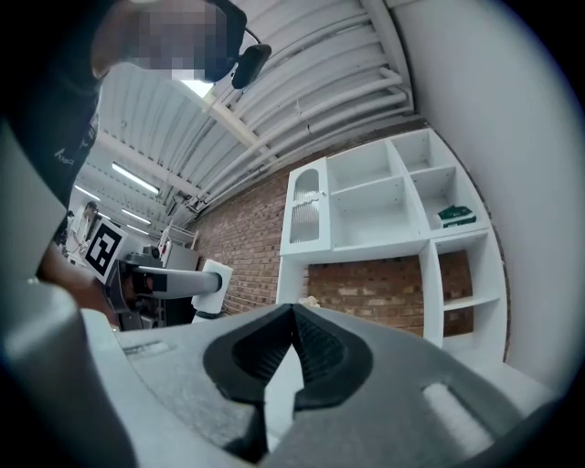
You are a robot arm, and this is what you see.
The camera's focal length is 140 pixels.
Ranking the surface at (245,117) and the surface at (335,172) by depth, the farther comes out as the surface at (245,117).
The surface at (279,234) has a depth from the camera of 1.37 metres.
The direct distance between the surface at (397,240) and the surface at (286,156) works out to 1.60 metres.
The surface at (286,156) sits 1.63 metres from the camera.
